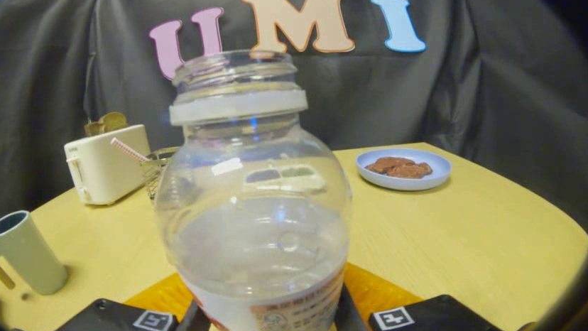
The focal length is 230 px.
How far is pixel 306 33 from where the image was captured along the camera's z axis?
2.078ft

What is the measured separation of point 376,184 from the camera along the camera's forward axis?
0.388 m

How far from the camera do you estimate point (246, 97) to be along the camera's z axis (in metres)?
0.067

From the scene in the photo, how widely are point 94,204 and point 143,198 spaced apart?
13.7cm

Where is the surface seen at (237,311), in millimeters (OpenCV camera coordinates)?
(-19, 60, 66)

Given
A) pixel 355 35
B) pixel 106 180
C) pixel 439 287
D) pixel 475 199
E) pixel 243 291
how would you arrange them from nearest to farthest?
pixel 243 291, pixel 439 287, pixel 475 199, pixel 106 180, pixel 355 35

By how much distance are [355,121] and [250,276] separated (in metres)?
0.724

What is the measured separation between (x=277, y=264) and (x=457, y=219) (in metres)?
0.304

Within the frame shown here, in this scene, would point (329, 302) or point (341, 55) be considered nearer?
point (329, 302)

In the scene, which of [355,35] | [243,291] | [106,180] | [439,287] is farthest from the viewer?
[355,35]

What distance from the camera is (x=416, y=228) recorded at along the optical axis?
0.258 metres

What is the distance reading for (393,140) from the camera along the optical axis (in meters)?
0.715

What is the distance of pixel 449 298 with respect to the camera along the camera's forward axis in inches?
2.67

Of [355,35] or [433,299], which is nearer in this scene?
[433,299]

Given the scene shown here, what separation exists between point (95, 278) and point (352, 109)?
2.565 feet

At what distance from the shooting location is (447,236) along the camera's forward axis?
229mm

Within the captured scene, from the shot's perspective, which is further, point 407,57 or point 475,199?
point 407,57

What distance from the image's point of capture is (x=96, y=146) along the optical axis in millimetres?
337

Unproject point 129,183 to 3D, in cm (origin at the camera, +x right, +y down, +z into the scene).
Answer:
(-36.7, 4.5, 42.8)

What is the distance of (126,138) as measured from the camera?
0.433 metres

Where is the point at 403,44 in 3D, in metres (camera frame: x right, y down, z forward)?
(0.376, -0.465, 0.621)

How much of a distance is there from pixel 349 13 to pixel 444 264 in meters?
0.811
